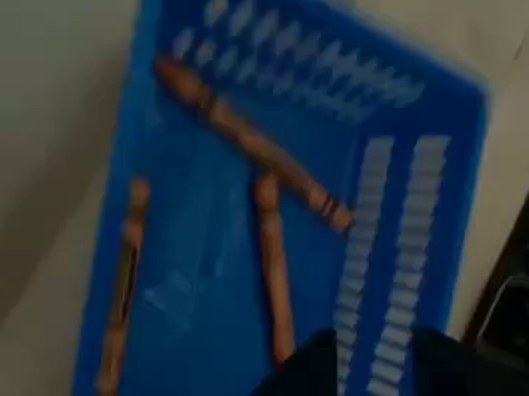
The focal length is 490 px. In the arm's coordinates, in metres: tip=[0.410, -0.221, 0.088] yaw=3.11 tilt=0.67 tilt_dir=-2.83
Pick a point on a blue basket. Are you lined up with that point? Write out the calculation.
Blue basket: pixel (378, 117)
Going straight down, the gripper lands at: (221, 288)
Gap right in the picture ≈ 0.055 m
Gap up in the picture ≈ 0.064 m
Picture right, in the arm's axes = (cos(yaw), sin(yaw)) = (cos(3.11), sin(3.11)) = (-1.000, 0.032)
Picture up, in the arm's axes = (-sin(yaw), cos(yaw)) = (-0.032, -1.000)
Move = gap right × picture right + gap up × picture up = 0.055 × (-1.000, 0.032) + 0.064 × (-0.032, -1.000) = (-0.057, -0.062) m
Target = tip + move = (0.410, -0.221) + (-0.057, -0.062) = (0.353, -0.283) m
Distance to move = √((-0.057)² + (-0.062)²) = 0.084 m
Lined up (within 0.02 m)? 0.084 ≥ 0.02, so no
